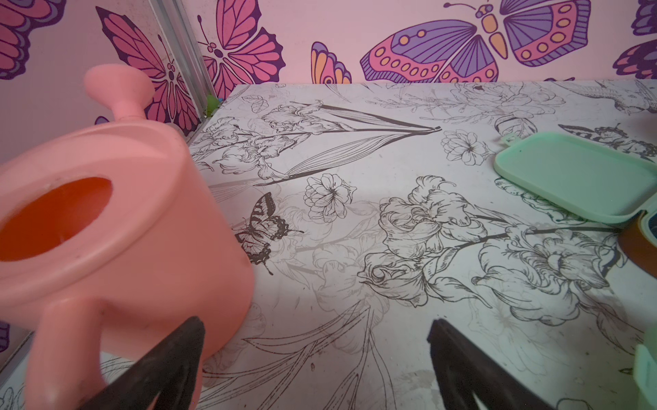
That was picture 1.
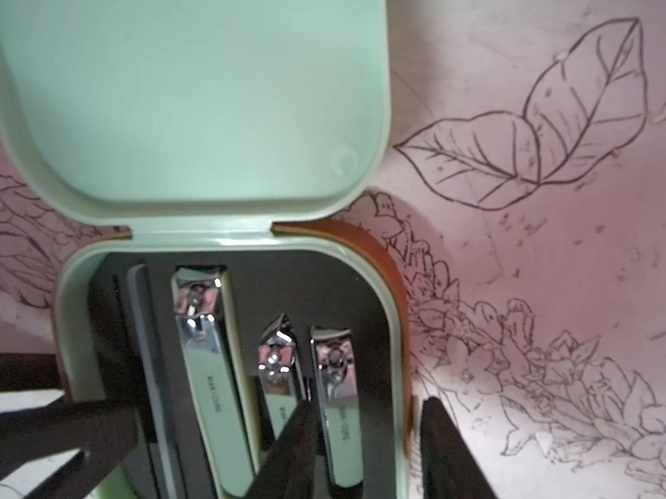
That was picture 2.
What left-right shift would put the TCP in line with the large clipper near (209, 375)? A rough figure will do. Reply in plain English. Measured sideways from the fingers, the position of the large clipper near (209, 375) is 5 cm to the left.
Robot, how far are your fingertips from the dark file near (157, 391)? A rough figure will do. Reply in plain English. The distance separating the dark file near (157, 391) from the fingertips is 7 cm.
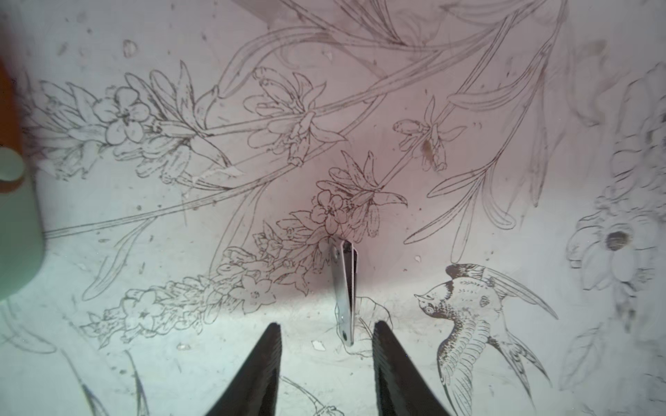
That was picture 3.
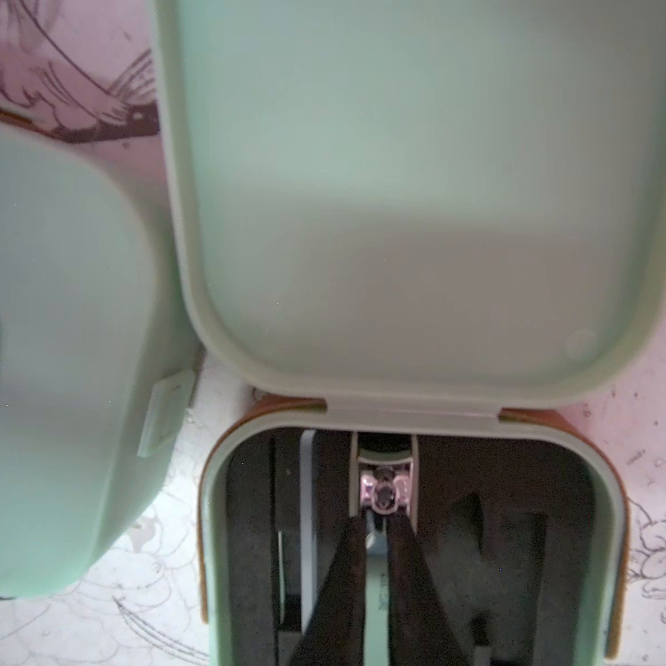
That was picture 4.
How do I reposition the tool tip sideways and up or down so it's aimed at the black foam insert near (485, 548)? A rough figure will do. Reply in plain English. The in-plane displacement between the gripper axis and the black foam insert near (485, 548) amounts to 3 cm to the right and 1 cm down.
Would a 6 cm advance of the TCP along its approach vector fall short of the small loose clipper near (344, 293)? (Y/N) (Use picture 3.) N.
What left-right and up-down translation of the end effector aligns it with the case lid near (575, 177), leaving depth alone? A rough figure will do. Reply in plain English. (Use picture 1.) The end effector points straight at the case lid near (575, 177) after shifting 26 cm to the right and 0 cm up.
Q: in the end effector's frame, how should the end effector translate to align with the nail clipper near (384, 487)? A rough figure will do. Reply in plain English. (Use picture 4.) The end effector points straight at the nail clipper near (384, 487) after shifting 0 cm to the right and 1 cm up.
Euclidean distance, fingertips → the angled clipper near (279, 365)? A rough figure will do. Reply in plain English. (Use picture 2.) The angled clipper near (279, 365) sits 3 cm from the gripper's fingertips.
